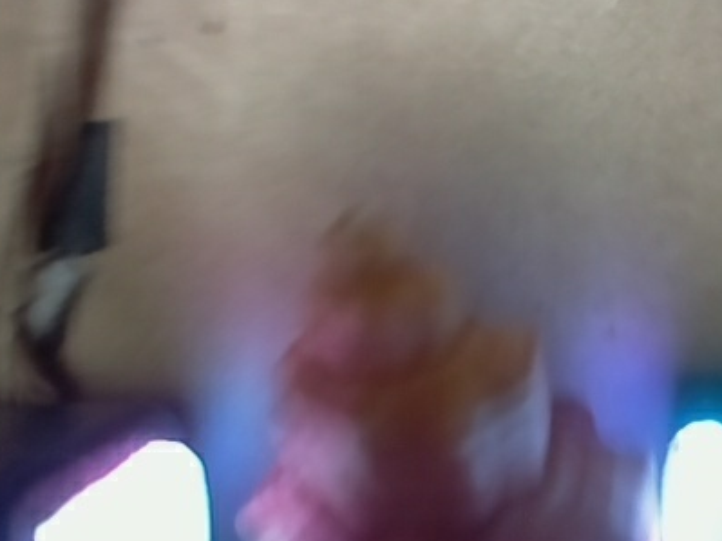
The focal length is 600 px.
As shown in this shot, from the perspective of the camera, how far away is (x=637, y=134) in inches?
2.60

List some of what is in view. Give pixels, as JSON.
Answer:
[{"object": "brown paper", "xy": [581, 76]}, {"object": "blurred orange shell", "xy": [420, 400]}]

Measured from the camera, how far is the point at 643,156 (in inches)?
2.60

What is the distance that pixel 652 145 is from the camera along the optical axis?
66 millimetres

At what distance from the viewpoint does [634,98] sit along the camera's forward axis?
6.6 centimetres
